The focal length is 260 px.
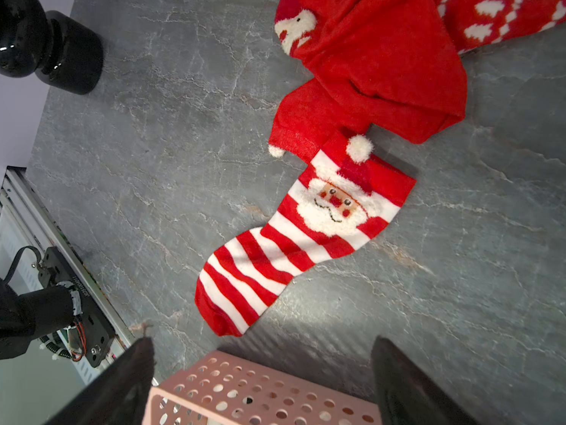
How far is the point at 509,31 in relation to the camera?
0.586ft

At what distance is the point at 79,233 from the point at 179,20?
0.329 meters

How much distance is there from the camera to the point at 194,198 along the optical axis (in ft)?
0.957

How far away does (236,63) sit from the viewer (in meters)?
0.266

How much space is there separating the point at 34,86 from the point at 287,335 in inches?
22.72

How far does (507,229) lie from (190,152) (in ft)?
0.962

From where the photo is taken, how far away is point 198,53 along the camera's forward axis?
28.3 centimetres

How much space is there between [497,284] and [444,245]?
0.039 meters

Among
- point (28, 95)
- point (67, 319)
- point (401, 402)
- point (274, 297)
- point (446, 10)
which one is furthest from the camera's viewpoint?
point (28, 95)

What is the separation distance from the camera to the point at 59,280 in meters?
0.390

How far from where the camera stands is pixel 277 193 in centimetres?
25.6

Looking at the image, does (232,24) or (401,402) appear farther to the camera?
(232,24)

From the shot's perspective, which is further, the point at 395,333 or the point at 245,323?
the point at 245,323

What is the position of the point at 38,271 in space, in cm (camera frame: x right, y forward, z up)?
(-43.9, 41.8, -9.9)

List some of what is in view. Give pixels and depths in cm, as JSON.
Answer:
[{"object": "striped Santa sock", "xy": [287, 241], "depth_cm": 23.9}]

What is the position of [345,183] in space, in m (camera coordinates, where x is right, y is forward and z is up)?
(0.052, 0.226, 0.023)

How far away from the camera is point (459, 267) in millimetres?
204

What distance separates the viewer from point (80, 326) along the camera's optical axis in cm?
36.3
